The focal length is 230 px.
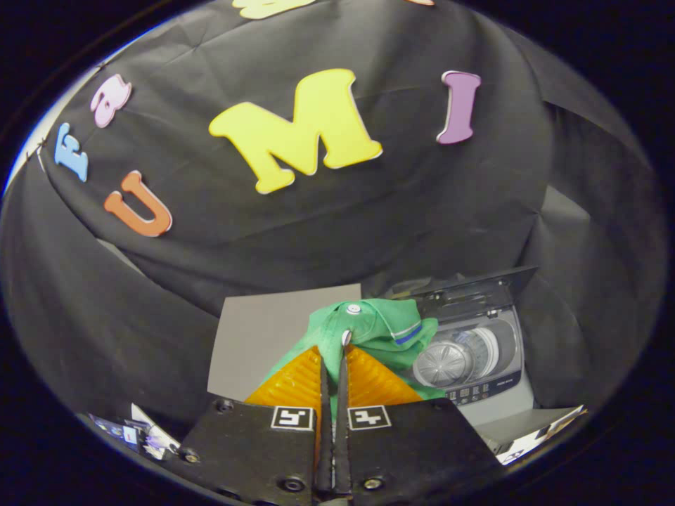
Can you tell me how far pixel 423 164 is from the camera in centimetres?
58.9

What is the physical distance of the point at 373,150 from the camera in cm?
51.3

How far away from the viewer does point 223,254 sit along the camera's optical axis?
0.84 m

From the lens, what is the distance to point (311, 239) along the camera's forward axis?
836 mm

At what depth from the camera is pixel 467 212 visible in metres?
0.80

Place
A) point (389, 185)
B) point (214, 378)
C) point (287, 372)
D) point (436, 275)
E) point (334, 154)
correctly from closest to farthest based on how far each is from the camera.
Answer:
point (287, 372)
point (214, 378)
point (334, 154)
point (389, 185)
point (436, 275)

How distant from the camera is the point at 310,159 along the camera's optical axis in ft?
1.70

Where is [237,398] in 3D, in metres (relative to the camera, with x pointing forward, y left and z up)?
(0.335, 0.207, -0.345)

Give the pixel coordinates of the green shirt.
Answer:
(382,330)

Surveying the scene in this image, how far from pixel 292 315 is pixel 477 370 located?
0.55m

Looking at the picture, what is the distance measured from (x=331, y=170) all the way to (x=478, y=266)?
36.44 inches

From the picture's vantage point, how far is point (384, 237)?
0.89 meters

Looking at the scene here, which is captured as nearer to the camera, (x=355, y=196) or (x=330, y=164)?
(x=330, y=164)

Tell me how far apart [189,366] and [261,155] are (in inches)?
47.05

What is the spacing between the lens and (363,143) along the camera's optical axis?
48.9cm

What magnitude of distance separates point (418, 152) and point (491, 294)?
47.2cm

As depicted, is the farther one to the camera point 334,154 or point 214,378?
point 334,154

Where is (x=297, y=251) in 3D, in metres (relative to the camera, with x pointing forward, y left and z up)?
(0.891, 0.160, 0.005)
